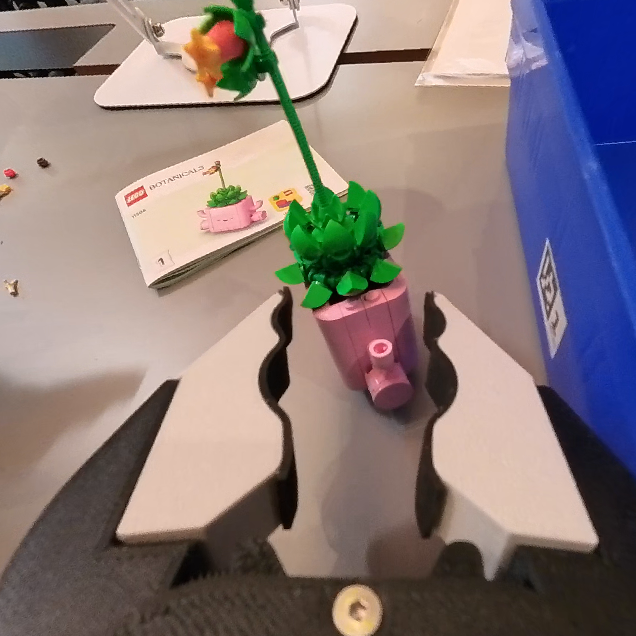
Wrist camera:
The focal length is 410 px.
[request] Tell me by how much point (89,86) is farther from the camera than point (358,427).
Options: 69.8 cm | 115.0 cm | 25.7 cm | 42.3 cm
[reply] 25.7 cm
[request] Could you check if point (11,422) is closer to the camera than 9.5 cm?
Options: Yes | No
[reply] No
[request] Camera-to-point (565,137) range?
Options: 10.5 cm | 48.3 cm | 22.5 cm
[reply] 10.5 cm
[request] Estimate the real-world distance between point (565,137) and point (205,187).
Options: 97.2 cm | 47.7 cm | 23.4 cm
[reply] 23.4 cm
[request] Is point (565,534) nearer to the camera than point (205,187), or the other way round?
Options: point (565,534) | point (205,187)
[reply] point (565,534)
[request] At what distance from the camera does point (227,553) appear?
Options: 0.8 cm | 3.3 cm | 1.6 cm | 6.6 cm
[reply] 6.6 cm
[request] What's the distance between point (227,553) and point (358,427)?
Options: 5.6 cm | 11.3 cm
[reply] 11.3 cm
